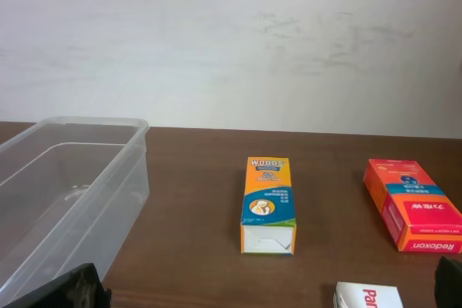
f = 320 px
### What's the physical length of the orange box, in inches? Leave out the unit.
5.8

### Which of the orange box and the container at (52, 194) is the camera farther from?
container

